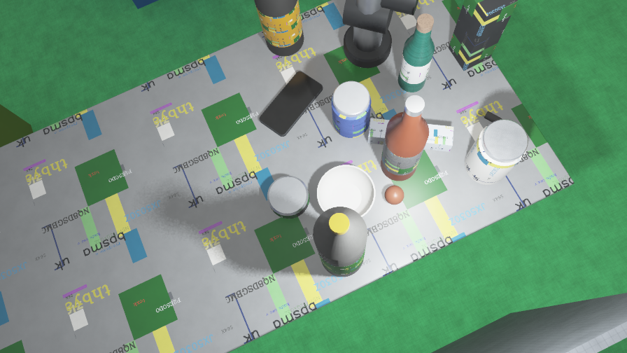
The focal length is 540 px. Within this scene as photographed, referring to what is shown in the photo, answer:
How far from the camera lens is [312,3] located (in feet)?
7.74

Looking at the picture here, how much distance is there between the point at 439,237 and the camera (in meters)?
1.08

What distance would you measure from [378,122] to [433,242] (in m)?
0.27

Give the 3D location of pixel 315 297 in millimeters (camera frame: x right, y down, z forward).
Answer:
(5, 239, 1065)

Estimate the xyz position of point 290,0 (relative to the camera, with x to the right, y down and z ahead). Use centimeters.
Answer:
(-4.5, -34.5, 105.1)

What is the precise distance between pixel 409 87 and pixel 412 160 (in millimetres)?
228

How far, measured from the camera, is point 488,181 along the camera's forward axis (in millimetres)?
1082

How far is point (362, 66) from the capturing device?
47.17 inches

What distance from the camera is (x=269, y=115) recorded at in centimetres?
117.7

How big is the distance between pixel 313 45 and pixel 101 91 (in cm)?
140.4

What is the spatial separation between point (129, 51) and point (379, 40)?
60.73 inches

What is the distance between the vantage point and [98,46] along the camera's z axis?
2.37 metres

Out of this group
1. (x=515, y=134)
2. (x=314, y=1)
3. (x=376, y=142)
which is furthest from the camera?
(x=314, y=1)

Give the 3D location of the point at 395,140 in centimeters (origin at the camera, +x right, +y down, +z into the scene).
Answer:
(14.4, -6.3, 93.9)

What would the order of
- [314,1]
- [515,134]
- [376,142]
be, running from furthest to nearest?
1. [314,1]
2. [376,142]
3. [515,134]

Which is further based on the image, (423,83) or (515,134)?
(423,83)

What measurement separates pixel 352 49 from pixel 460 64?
0.790 feet

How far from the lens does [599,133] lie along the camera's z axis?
6.893 ft

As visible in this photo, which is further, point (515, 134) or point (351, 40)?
point (351, 40)

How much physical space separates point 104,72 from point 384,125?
5.370 ft

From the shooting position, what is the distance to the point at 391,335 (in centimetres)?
193.1

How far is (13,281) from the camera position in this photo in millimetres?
1114

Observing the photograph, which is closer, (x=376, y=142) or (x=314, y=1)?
(x=376, y=142)
